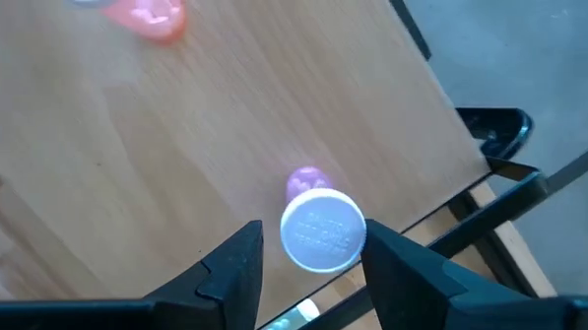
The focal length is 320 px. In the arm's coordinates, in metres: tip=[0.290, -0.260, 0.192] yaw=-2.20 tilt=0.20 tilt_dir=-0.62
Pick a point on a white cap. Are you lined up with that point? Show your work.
White cap: at (322, 223)
Where the gripper would land: (317, 232)
Gap right in the picture: about 0.001 m
Gap up in the picture: about 0.007 m
Picture right, in the arm's axes = (cos(yaw), sin(yaw)) = (cos(-2.20), sin(-2.20)) = (-0.589, -0.808)
Picture up, in the arm's axes = (-sin(yaw), cos(yaw)) = (0.808, -0.589)
Move = gap right * picture right + gap up * picture up = 0.001 * (-0.589, -0.808) + 0.007 * (0.808, -0.589) = (0.005, -0.005) m
Goal = tip + move = (0.290, -0.260) + (0.005, -0.005) = (0.295, -0.265) m
Distance to move = sqrt(0.005^2 + (-0.005)^2) = 0.007 m
Lined up (within 0.02 m)? 0.007 < 0.02, so yes
